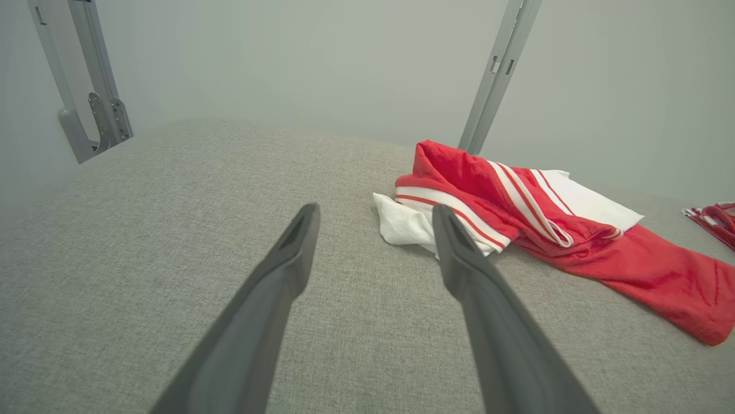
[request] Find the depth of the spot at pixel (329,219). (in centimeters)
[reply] The depth of the spot at pixel (329,219) is 26.8 centimeters.
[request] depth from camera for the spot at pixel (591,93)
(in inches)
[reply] The camera sees the spot at pixel (591,93) at a depth of 27.4 inches.
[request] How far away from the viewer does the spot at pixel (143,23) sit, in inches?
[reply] The distance from the camera to the spot at pixel (143,23) is 25.5 inches.
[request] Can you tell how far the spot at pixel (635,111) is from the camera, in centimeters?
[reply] Measured from the camera, the spot at pixel (635,111) is 71.1 centimeters away.
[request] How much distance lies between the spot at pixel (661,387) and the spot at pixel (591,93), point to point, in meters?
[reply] A string stretched from the spot at pixel (661,387) to the spot at pixel (591,93) would measure 0.746 meters.
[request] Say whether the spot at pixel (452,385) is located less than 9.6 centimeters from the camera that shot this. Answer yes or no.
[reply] No.
